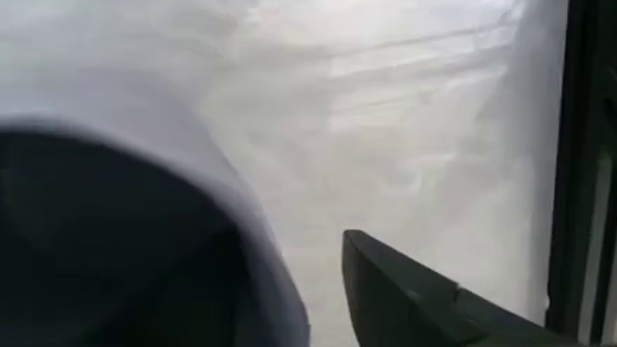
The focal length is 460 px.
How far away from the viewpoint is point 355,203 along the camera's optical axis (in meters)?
0.19

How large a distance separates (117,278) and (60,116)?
6.2 cm

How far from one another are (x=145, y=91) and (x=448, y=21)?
11.3cm

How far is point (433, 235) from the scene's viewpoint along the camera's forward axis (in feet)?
0.67

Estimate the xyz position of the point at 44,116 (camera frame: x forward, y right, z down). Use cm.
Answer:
(14.2, -8.6, -1.9)

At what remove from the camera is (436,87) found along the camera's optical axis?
0.599ft

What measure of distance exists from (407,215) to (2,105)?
0.16 m

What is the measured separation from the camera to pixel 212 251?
8.7 cm

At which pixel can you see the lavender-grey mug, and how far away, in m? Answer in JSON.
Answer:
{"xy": [230, 242], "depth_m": 0.094}

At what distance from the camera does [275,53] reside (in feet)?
0.53

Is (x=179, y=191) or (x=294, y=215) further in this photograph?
(x=294, y=215)

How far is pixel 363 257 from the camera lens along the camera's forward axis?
0.309 ft

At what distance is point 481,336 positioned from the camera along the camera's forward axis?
65 mm

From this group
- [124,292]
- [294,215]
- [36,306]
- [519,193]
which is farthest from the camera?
[519,193]

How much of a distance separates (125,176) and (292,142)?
62 millimetres

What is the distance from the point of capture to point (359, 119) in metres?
0.18

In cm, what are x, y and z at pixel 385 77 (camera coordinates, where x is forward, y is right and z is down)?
(17.6, 2.8, -3.6)

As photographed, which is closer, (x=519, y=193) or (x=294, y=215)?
(x=294, y=215)
